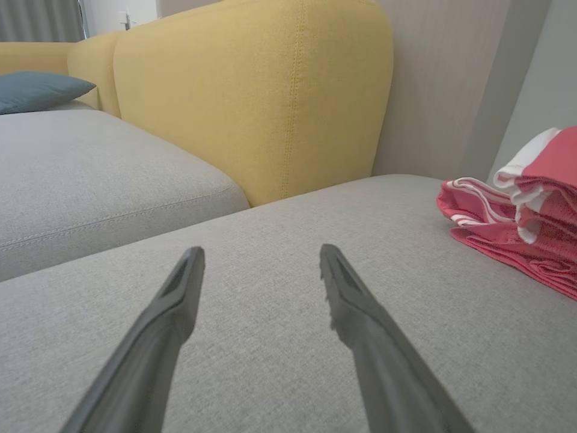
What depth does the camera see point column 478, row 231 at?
0.305 m

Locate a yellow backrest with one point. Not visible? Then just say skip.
column 248, row 89

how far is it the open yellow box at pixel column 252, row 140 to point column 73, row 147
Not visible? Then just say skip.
skip

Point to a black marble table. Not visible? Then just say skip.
skip

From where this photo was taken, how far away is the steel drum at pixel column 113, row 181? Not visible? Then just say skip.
skip

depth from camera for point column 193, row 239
0.298 m

